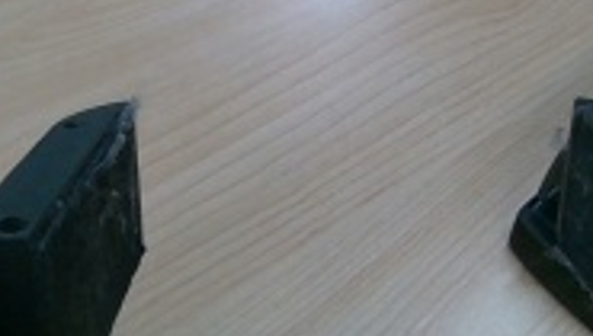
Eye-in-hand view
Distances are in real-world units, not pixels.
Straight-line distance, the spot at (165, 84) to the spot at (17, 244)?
About 9.3 inches, straight-line.
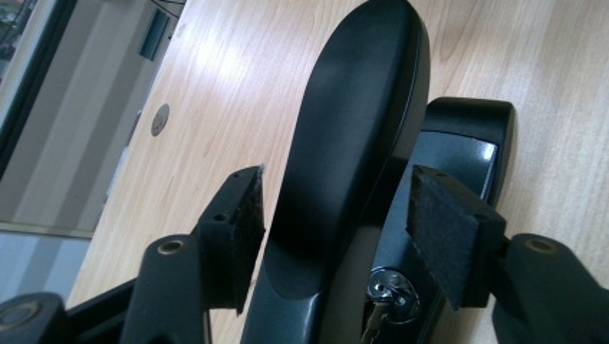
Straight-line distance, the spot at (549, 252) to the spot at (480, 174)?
About 3.4 inches, straight-line.
